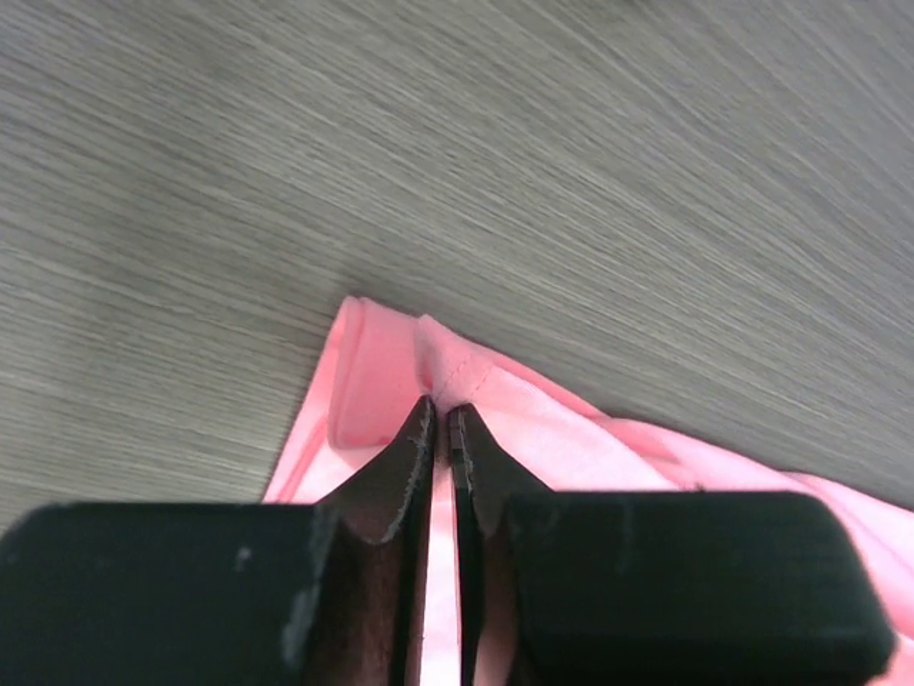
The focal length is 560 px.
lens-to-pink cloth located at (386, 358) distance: 19.7 cm.
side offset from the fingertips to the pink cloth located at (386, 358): Left 2.2 cm.
